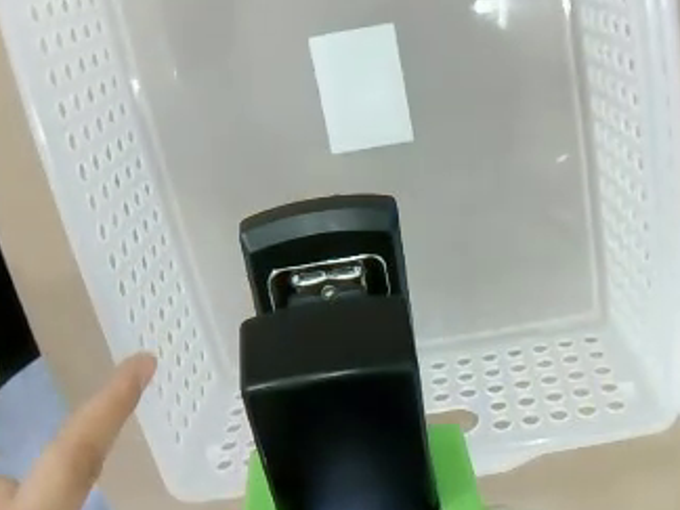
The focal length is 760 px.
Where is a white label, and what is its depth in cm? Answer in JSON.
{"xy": [359, 89], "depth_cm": 30.1}
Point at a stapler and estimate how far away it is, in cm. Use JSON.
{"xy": [332, 445], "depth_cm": 11.4}
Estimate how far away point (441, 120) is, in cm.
30.5
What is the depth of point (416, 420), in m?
0.113
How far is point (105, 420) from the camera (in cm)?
24.7
